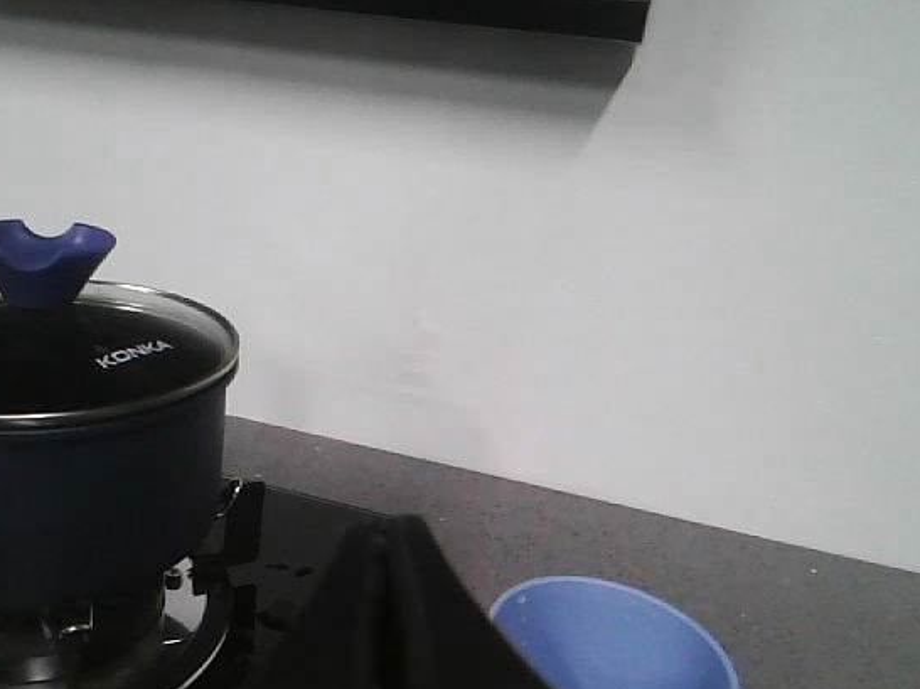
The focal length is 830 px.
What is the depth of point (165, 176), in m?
0.62
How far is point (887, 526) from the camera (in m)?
0.55
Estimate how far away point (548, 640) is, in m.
0.31
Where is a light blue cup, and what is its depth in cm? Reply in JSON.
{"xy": [622, 667], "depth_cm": 31.6}
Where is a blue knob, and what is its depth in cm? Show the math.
Location: (37, 256)
Edge pixels: (36, 233), (36, 307)
Apparent size = 307 - 233 = 74 px
Physical size ≈ 3.2 cm
Depth = focal length * physical size / apparent size = 830 * 3.2 / 74 = 35.9 cm
